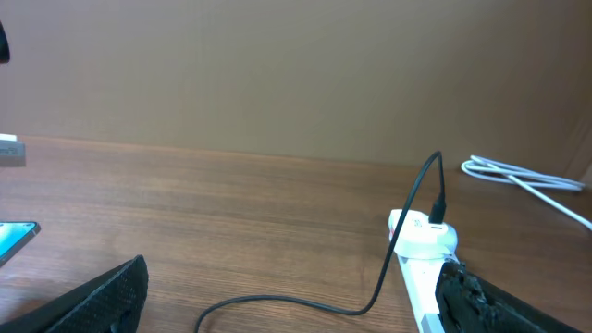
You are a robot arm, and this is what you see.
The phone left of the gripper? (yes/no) yes
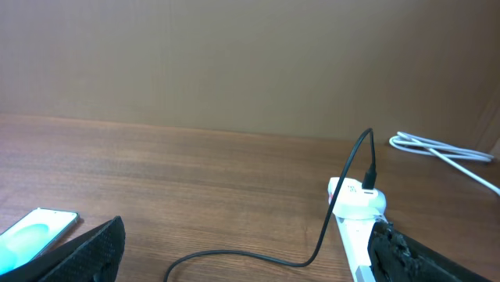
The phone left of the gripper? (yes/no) yes
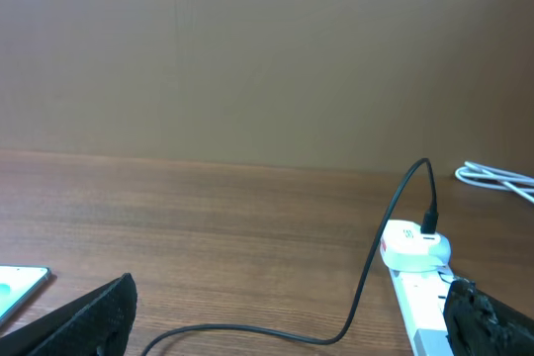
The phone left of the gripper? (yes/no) yes
